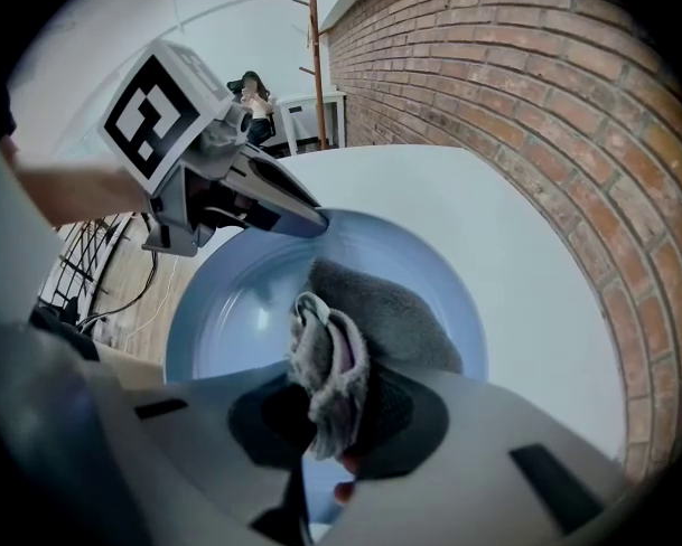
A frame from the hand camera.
Input: Can you tell how far the spot at (347, 125) is from the camera?
[a] 130.4cm
[b] 183.9cm
Output: [a]
Input: depth of the spot at (417, 169)
[a] 56.0cm
[b] 27.8cm
Output: [b]
Input: How far into the scene is the spot at (240, 255), counting from the camera?
[a] 28.4cm
[b] 15.5cm
Output: [b]
Input: At what distance from the camera does the spot at (403, 235) appear?
[a] 14.6cm
[b] 31.6cm
[c] 68.2cm
[d] 147.4cm
Output: [a]
